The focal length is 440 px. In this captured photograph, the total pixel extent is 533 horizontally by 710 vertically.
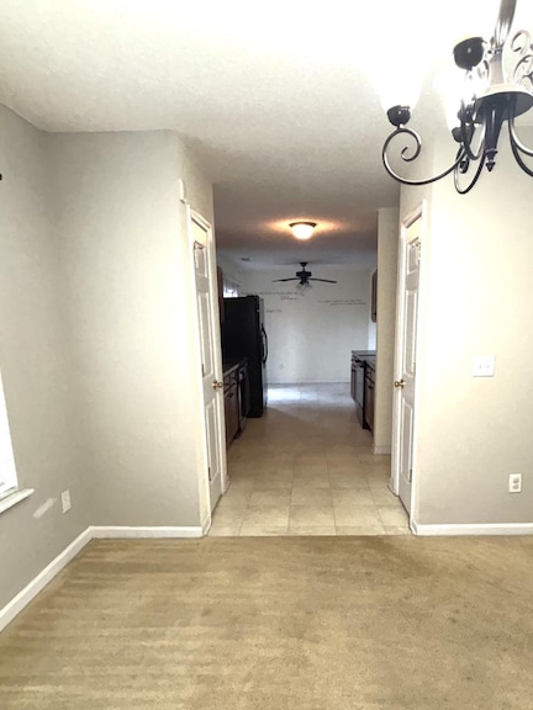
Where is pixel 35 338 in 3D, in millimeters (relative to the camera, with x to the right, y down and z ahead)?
(-1287, -68, 2616)

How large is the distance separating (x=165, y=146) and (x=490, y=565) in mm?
3164

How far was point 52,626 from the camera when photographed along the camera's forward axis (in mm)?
2126

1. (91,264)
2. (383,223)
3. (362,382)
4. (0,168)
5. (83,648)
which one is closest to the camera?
(83,648)

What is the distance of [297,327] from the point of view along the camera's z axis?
9.95 m

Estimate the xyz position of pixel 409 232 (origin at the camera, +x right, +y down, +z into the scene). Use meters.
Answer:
(1.06, -0.88, 3.26)

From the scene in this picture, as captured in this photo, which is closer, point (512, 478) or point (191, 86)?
point (191, 86)

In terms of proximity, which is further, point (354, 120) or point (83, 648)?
point (354, 120)

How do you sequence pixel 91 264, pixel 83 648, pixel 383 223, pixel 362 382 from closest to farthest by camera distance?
1. pixel 83 648
2. pixel 91 264
3. pixel 383 223
4. pixel 362 382

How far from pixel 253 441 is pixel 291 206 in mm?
2716

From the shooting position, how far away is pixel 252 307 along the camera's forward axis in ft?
23.0

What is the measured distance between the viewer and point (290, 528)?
3.03m

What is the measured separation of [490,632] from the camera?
1865 millimetres

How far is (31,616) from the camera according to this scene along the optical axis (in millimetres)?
2212

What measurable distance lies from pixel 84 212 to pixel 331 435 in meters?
3.76

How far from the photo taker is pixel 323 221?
5120 mm

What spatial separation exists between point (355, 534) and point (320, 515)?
1.25 feet

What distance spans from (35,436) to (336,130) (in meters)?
2.45

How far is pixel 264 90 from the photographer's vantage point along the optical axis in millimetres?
2259

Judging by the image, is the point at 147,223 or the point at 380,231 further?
the point at 380,231

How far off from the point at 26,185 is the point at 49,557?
2108mm

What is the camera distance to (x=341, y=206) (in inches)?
175

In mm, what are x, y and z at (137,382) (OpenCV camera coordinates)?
(-817, 204, 2910)
